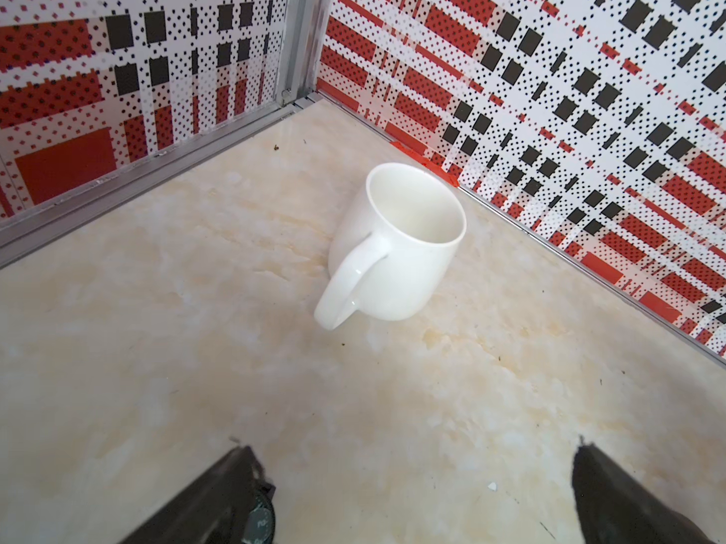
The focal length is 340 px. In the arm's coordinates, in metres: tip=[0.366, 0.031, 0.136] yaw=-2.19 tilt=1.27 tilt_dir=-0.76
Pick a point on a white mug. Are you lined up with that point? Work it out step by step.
White mug: at (418, 212)
Spot straight below the gripper: (311, 539)
Offset right in the image: about 0.032 m
Offset up in the image: about 0.201 m
Image right, in the arm's axes = (cos(yaw), sin(yaw)) = (cos(-2.19), sin(-2.19)) = (-0.580, -0.814)
Image up, in the arm's axes = (-sin(yaw), cos(yaw)) = (0.814, -0.580)
Move = offset right * image right + offset up * image up = 0.032 * (-0.580, -0.814) + 0.201 * (0.814, -0.580) = (0.145, -0.143) m
Target = tip + move = (0.366, 0.031) + (0.145, -0.143) = (0.511, -0.112) m
Distance to move = sqrt(0.145^2 + (-0.143)^2) = 0.204 m
Lined up (within 0.02 m)? 0.204 >= 0.02, so no
